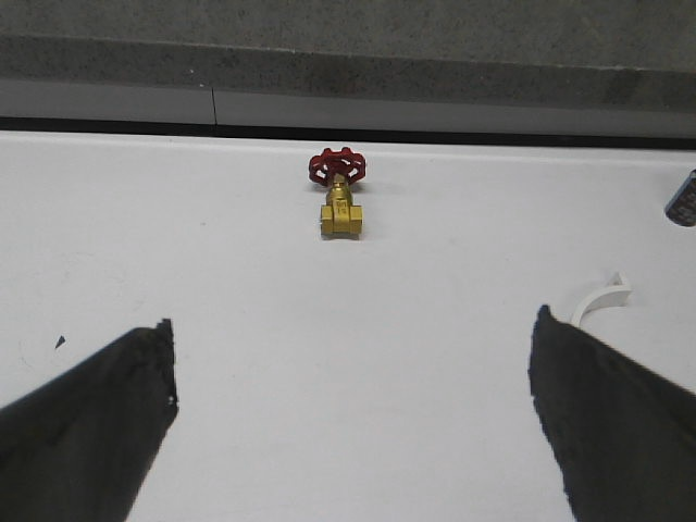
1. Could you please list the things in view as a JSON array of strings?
["brass valve with a red handwheel", "curved white piece", "dark object at the right edge", "small dark mark or fragment on the left", "white surface", "two dark gripper fingers"]
2. Estimate how far from the lens pixel (622,74) is. In centimetres, please.
Close to 49.7 centimetres.
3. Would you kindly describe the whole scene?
A mostly bare white surface lies in front of a grey, speckled ledge, with a brass valve with a red handwheel near its far edge. A curved white piece and a partly visible dark object are on the right. Two dark, blurry gripper fingers reach in from the lower left and lower right.
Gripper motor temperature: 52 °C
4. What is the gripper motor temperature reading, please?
52 °C
5. How far does the point at (604,299) sit from pixel (611,110) in centimetres?
Around 22.4 centimetres, point to point.
6. For this image, determine the depth of pixel (193,40). In centimetres, please.
Depth: 45.4 centimetres.
7. distance from camera to pixel (611,110) in centimetres?
Looks like 53.8 centimetres.
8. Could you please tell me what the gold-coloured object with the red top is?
A valve with a handwheel
